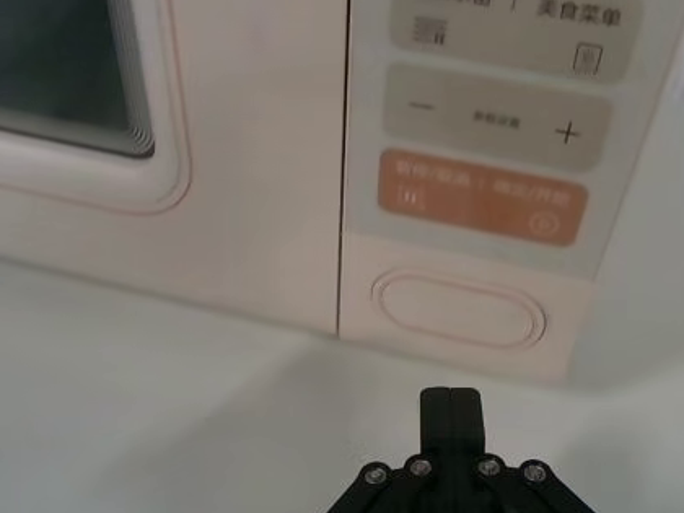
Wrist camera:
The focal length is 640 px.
longest side of the button near column 458, row 311 ... 2.2 inches
the button near column 458, row 311 depth estimate ... 8.3 inches
